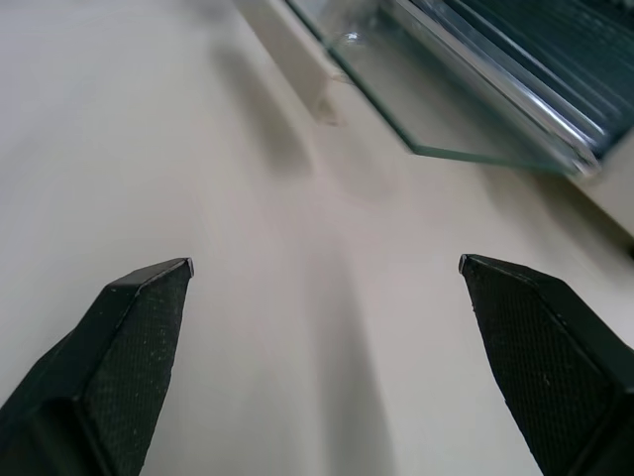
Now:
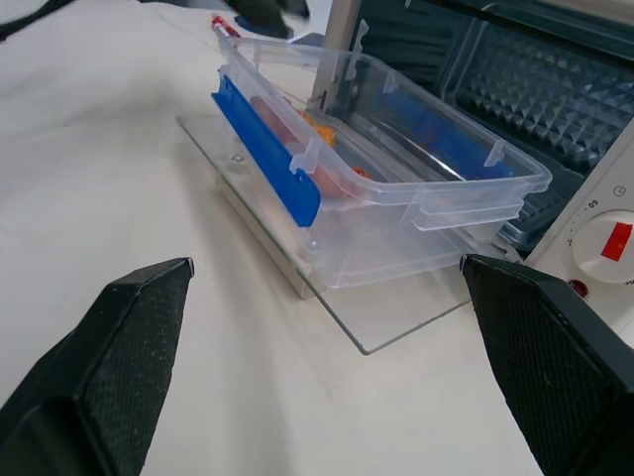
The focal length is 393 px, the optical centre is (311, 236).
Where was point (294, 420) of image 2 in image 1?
[255, 318]
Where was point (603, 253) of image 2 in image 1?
out of view
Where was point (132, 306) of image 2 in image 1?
on the gripper
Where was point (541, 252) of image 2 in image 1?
[623, 159]
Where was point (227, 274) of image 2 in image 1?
[211, 148]
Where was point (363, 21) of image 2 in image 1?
out of view
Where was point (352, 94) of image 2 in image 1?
out of view
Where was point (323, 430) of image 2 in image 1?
[288, 334]
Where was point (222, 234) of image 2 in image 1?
[215, 105]
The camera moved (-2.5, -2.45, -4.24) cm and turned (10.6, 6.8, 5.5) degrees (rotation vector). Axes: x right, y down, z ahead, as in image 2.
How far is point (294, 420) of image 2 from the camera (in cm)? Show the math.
Match in image 1: (255, 318)
Lens distortion: small
With the camera's turn undone = (255, 318) rotated by (-10.6, -6.8, -5.5) degrees = (214, 409)
Shift in x = 214 − 294 = -80 px
Pixels from centre = 214 − 311 = -97 px
Depth = (focal length × move right − pixels from centre × move ahead) ÷ shift = (393 × (-2.5) − (-97) × (-4.24)) ÷ (-80) = (-982.5 − 411.28) ÷ (-80) = -1393.78 ÷ (-80) = 17.4 cm
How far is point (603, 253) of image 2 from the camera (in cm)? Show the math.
Match in image 1: out of view, so can't triangulate
Depth by eye ≈ 21.6 cm
